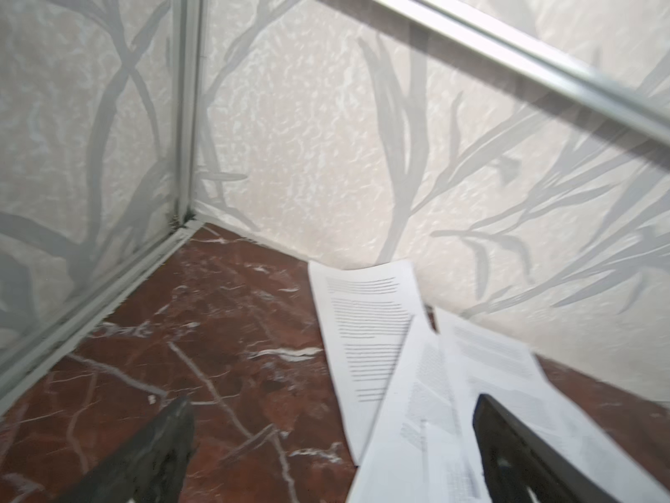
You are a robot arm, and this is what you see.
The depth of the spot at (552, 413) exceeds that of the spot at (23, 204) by 17.3 cm.
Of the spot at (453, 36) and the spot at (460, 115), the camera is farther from the spot at (460, 115).
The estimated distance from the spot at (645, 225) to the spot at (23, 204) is 82.6 cm.
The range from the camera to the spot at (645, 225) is 45.1 cm.
